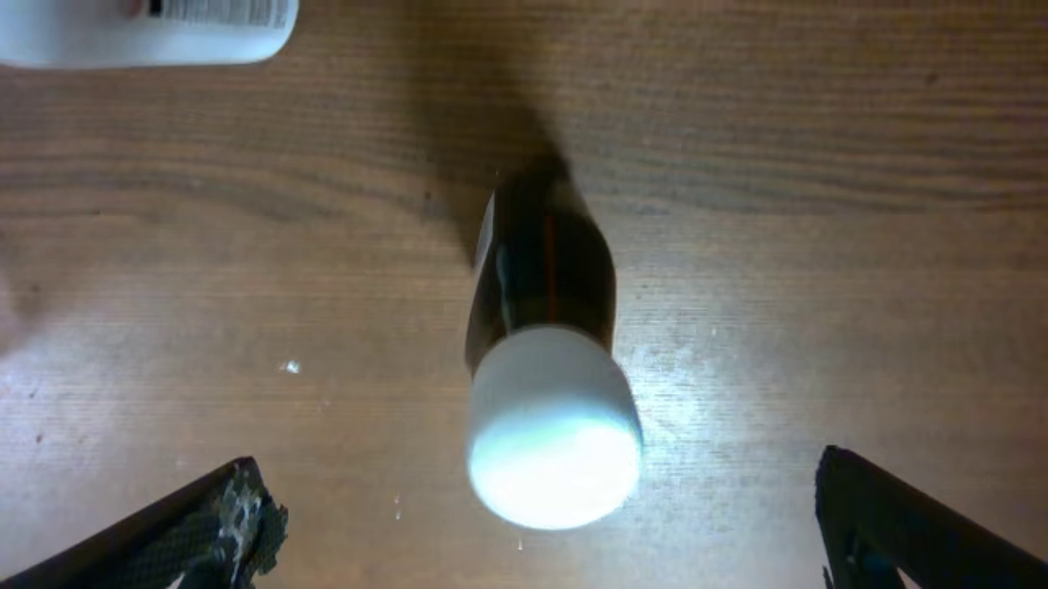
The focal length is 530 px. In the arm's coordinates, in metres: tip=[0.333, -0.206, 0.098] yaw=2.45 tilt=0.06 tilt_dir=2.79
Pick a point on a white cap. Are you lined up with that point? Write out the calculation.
White cap: at (549, 408)
Going straight down, the gripper lands at: (518, 487)
Gap right in the picture ≈ 0.004 m
Gap up in the picture ≈ 0.023 m
Picture right, in the arm's axes = (cos(yaw), sin(yaw)) = (cos(2.45), sin(2.45)) = (-0.770, 0.638)
Picture up, in the arm's axes = (-sin(yaw), cos(yaw)) = (-0.638, -0.770)
Move = gap right * picture right + gap up * picture up = 0.004 * (-0.770, 0.638) + 0.023 * (-0.638, -0.770) = (-0.018, -0.015) m
New position = tip + move = (0.333, -0.206) + (-0.018, -0.015) = (0.315, -0.221) m
Distance to move = sqrt((-0.018)^2 + (-0.015)^2) = 0.023 m
Lined up (within 0.02 m)? 0.023 >= 0.02, so no
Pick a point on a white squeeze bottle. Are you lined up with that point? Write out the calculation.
White squeeze bottle: at (156, 25)
Going straight down, the gripper lands at: (518, 487)
Gap right in the picture ≈ -0.062 m
Gap up in the picture ≈ 0.076 m
Picture right, in the arm's axes = (cos(yaw), sin(yaw)) = (cos(2.45), sin(2.45)) = (-0.770, 0.638)
Picture up, in the arm's axes = (-sin(yaw), cos(yaw)) = (-0.638, -0.770)
Move = gap right * picture right + gap up * picture up = -0.062 * (-0.770, 0.638) + 0.076 * (-0.638, -0.770) = (-0.001, -0.098) m
New position = tip + move = (0.333, -0.206) + (-0.001, -0.098) = (0.332, -0.304) m
Distance to move = sqrt((-0.001)^2 + (-0.098)^2) = 0.098 m
Lined up (within 0.02 m)? 0.098 >= 0.02, so no
